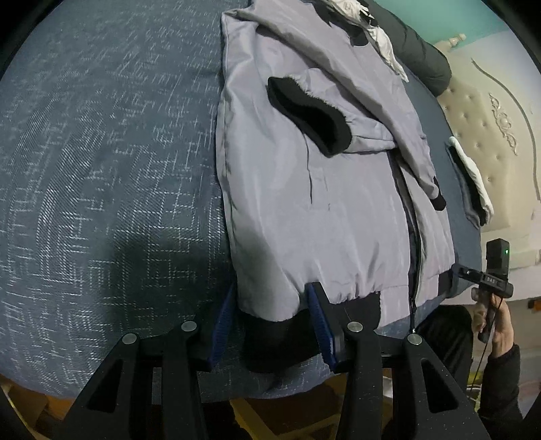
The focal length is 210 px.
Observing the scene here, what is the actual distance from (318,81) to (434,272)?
11.61 inches

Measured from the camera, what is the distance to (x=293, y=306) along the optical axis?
11.2 cm

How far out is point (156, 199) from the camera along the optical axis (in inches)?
4.04

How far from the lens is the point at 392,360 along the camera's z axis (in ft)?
0.204

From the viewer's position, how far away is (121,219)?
3.62 inches

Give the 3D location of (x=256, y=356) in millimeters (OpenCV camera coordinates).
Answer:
(-9, 73, 109)

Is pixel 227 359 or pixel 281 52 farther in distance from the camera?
pixel 281 52

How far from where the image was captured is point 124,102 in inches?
3.80

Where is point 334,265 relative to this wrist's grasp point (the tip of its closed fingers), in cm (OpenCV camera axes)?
(4.2, -1.3, 0.5)

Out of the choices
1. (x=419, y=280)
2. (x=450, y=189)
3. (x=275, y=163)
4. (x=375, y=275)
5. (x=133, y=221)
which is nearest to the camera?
(x=133, y=221)

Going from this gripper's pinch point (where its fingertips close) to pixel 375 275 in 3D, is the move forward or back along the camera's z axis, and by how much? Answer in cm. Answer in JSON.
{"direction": "forward", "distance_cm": 2.4}

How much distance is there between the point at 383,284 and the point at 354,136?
13.8 cm

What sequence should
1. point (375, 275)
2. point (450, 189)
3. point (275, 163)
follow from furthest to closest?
point (450, 189) > point (375, 275) > point (275, 163)

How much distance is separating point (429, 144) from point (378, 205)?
1.886 ft

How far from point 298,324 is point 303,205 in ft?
0.246

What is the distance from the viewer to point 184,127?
11.6 cm

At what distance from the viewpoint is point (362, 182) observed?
0.589 ft

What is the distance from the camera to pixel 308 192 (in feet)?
0.465

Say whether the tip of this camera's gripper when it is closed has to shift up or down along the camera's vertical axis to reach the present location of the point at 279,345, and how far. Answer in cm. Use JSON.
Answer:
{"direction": "down", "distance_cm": 3.1}

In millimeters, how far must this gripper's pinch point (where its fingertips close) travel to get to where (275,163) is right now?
80

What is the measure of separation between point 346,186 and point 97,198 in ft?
0.583

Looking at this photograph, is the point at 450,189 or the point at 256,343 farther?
the point at 450,189

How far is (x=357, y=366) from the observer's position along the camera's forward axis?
0.054m

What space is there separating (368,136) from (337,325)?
0.638ft

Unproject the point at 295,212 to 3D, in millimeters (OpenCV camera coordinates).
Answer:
(15, -13, 131)

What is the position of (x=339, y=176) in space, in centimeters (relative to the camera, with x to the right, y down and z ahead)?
(5.7, -4.7, 16.5)

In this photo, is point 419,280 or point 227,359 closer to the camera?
point 227,359
